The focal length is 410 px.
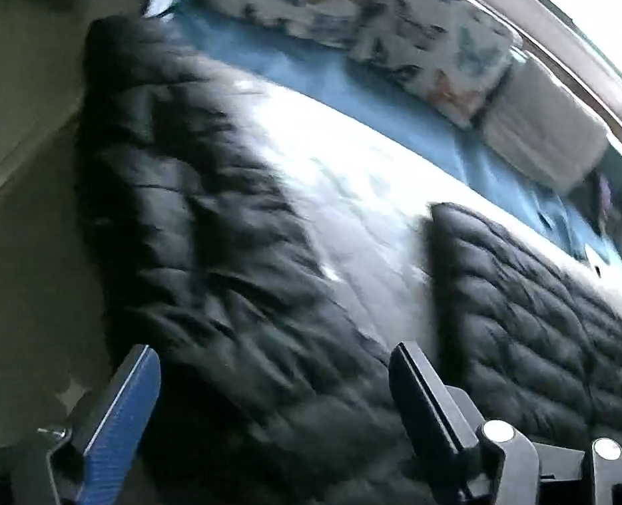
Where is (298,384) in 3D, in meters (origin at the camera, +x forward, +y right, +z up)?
(0.204, -0.006, -0.067)

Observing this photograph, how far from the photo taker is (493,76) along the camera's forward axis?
173.4 cm

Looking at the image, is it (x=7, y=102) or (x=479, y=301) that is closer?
(x=479, y=301)

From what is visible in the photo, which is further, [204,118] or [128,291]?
[204,118]

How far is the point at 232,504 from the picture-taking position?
16.7cm

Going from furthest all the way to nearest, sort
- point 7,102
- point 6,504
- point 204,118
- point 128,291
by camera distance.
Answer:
point 7,102, point 204,118, point 128,291, point 6,504

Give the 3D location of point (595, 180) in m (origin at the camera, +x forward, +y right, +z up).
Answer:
(2.042, 1.734, 0.409)

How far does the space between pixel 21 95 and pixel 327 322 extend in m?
1.68

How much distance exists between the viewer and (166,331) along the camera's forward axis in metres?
0.20

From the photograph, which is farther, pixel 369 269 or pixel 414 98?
pixel 414 98

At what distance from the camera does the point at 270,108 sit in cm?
46.4

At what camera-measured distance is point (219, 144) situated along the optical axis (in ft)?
0.94

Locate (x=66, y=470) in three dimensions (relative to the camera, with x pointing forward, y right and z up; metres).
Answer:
(0.062, -0.047, -0.044)

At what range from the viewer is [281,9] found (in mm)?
1607

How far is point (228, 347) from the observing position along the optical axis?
203 mm

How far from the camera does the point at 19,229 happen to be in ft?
0.80

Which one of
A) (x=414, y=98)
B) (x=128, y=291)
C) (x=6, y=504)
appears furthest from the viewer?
(x=414, y=98)

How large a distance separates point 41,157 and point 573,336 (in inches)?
23.24

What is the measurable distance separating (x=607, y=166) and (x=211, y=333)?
9.317 feet

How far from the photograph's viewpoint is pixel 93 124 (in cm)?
25.8

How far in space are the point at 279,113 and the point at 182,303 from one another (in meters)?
0.32

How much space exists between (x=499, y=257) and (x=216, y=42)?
131.8 cm

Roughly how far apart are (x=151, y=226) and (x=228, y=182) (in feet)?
0.23
